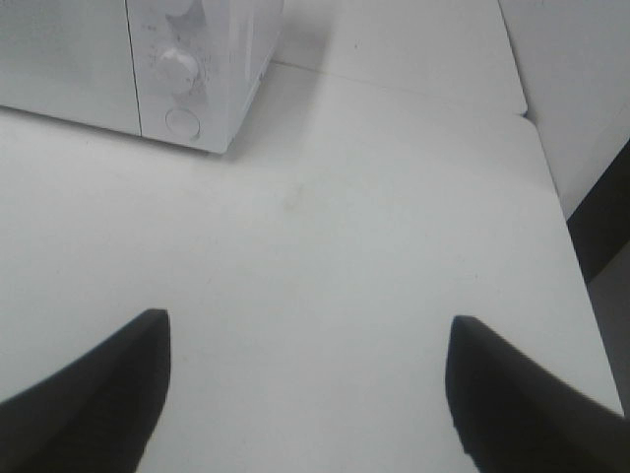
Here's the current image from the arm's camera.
Where is the power knob at pixel <178, 68> relative to my fingertips, in my own frame in metres? Roughly is fine.
Left by 0.12 metres, up by 0.04 metres and forward by 0.37 metres
Work out how far the round button at pixel <182, 122> is from the camera's viewpoint. Use metres. Roughly is fine.
0.51 metres
How far do the fingertips need to slide left or right to match up with the round button at pixel <182, 122> in metres? Roughly is fine.
Left by 0.13 metres
